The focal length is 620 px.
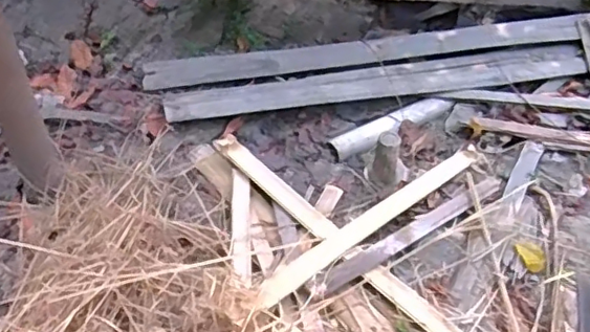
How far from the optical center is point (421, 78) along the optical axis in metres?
1.22

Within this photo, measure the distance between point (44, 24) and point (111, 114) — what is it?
0.29 meters

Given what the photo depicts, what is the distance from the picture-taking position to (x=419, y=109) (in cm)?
118.5

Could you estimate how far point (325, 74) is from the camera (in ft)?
4.01

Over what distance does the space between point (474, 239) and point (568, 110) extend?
0.42 metres

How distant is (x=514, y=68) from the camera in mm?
1271

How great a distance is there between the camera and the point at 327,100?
45.63 inches

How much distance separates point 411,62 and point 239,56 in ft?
1.15

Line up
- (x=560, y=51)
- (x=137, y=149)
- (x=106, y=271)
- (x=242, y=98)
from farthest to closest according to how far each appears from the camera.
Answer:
(x=560, y=51) > (x=242, y=98) > (x=137, y=149) > (x=106, y=271)

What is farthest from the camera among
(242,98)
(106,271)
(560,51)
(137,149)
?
(560,51)

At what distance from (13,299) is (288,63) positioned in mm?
685

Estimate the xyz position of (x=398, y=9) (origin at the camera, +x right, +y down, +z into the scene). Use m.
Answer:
(0.240, -0.361, 1.426)

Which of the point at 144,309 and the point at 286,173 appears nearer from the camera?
the point at 144,309

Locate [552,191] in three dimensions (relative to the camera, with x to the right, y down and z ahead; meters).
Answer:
(0.444, 0.043, 1.061)

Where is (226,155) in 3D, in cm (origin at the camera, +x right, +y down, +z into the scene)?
(-11.4, -1.8, 103.0)

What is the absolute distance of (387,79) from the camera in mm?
1200

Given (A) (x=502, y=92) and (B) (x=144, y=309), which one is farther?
(A) (x=502, y=92)

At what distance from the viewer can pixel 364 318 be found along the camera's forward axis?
870 millimetres

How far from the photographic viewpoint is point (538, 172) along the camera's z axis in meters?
1.08

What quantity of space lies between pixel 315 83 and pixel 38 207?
553 millimetres

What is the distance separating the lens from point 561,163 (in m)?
1.10

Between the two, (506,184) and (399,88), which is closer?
(506,184)

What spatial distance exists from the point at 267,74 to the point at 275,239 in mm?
409
